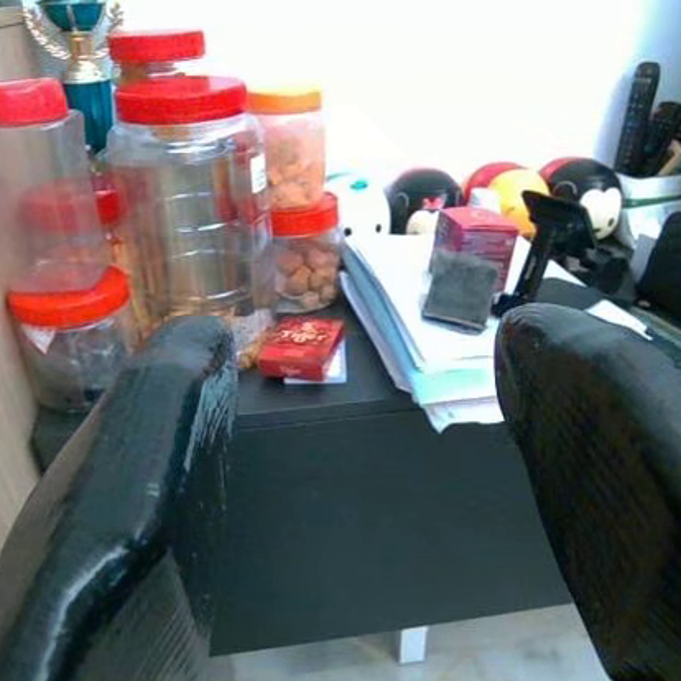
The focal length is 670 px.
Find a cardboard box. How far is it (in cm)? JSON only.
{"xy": [476, 231], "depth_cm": 64.4}
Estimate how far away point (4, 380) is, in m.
0.537
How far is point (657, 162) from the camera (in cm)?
91.1
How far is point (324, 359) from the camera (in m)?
0.635
